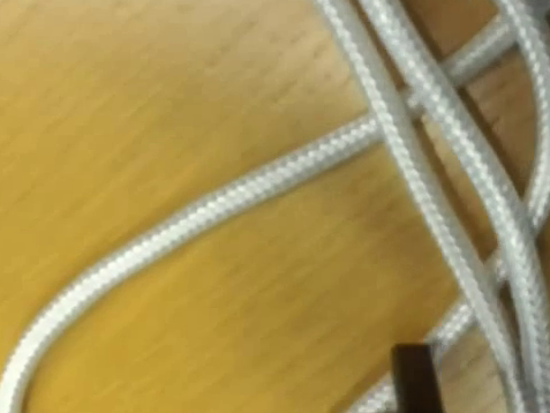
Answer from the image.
**Estimate the camera's range to the point at (x=443, y=339). In cm, please. Number only.**
17.1

**Compute the depth of the point at (x=322, y=323) in camera coordinates. In cm, please. Number only.**
17.7

**Tell me if the point at (x=114, y=288) is beyond 10 cm from the camera. Answer yes or no.**
Yes

**What is the depth value of the point at (x=328, y=122)? In cm, please. Number only.**
16.8

**What's the camera depth reading for the point at (x=119, y=58)? In cm, please. Number only.**
17.5

**Work out how far the point at (x=149, y=350) is from the camera's viewpoint. In cm, please. Number only.**
18.8

